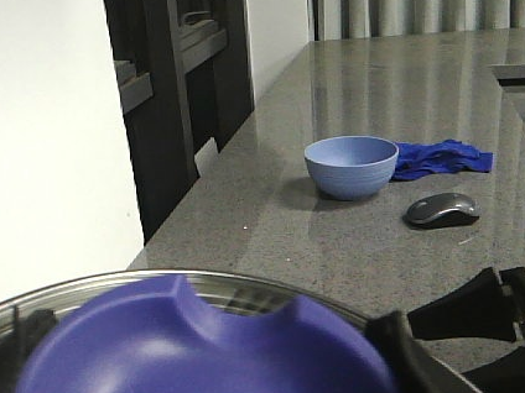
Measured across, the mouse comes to 5 cm.
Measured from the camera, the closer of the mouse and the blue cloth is the mouse.
